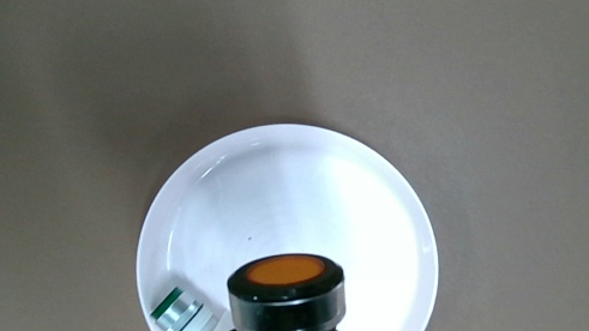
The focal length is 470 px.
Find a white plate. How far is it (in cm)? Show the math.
Pixel: (270, 190)
Edges: (137, 259), (435, 245)
Size in pixels = sqrt((435 - 137)^2 + (259 - 245)^2) = 298 px
True size: about 18.3 cm
Distance = focal length * true size / size in pixels = 470 * 18.3 / 298 = 28.9 cm
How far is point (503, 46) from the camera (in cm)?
28.4
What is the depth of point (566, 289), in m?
0.312
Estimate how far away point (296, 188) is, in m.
0.291
